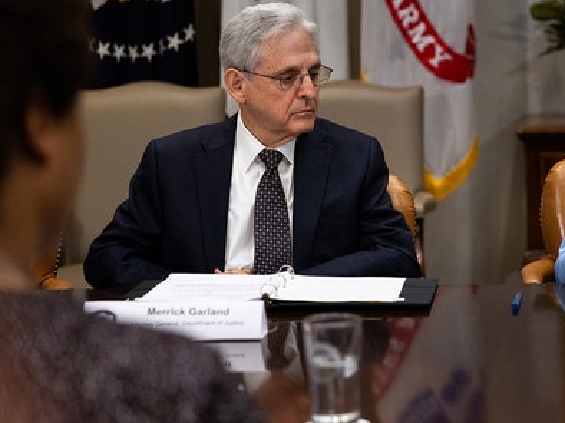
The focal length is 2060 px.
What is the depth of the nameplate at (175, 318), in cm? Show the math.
Edge pixels: (86, 311), (265, 313)
Physical size ≈ 35.0 cm
Apparent size = √((265 − 86)² + (313 − 311)²) = 179 px
Depth = focal length × physical size / apparent size = 2060 × 35.0 / 179 = 402.8 cm
